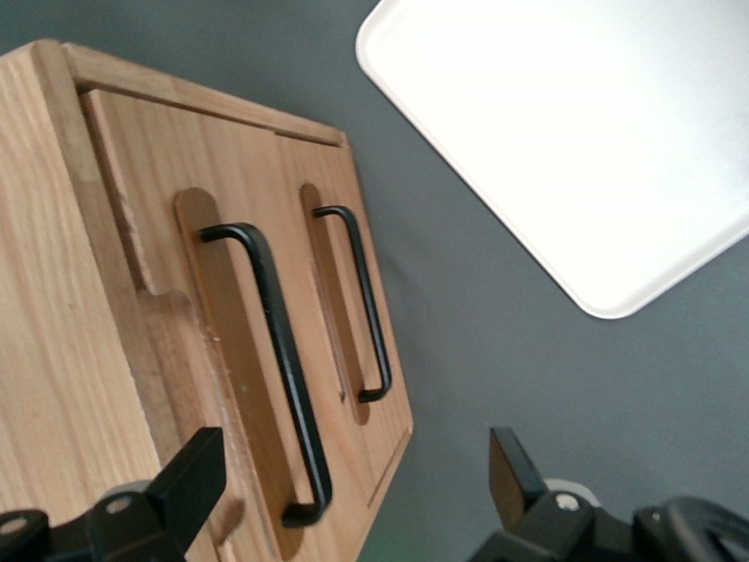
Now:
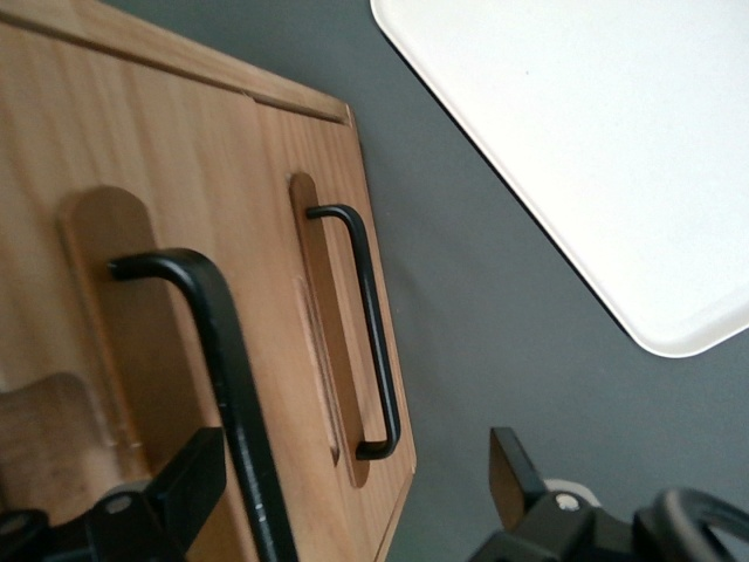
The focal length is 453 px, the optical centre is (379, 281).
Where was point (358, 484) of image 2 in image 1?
[361, 422]
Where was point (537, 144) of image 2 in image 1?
[492, 156]
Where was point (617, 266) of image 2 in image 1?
[561, 248]
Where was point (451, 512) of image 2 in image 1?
[444, 468]
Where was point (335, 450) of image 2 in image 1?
[341, 393]
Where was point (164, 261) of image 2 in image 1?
[231, 228]
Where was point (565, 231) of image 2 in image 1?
[519, 222]
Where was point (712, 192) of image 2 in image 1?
[628, 186]
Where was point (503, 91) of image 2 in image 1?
[463, 116]
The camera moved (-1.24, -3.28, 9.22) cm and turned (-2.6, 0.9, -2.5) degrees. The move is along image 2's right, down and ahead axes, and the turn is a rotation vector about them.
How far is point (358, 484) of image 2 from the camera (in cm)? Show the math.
In image 1: (361, 422)
Lens distortion: small
With the camera's turn undone = (361, 422) rotated by (2.6, -0.9, 2.5) degrees = (349, 399)
Shift in y = 399 - 484 = -85 px
Pixels from centre = 399 - 281 = 118 px
Depth = (focal length * move down - pixels from centre * move ahead) / shift = (453 * (-3.28) - 118 * 9.22) / (-85) = (-1485.84 - 1087.96) / (-85) = -2573.8 / (-85) = 30.3 cm
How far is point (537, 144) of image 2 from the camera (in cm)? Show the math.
In image 1: (492, 156)
Lens distortion: small
With the camera's turn undone = (492, 156) rotated by (2.6, -0.9, 2.5) degrees = (492, 139)
Shift in x = 492 - 537 = -45 px
Pixels from centre = 492 - 379 = 113 px
Depth = (focal length * move right - pixels from centre * move ahead) / shift = (453 * (-1.24) - 113 * 9.22) / (-45) = (-561.72 - 1041.86) / (-45) = -1603.58 / (-45) = 35.6 cm
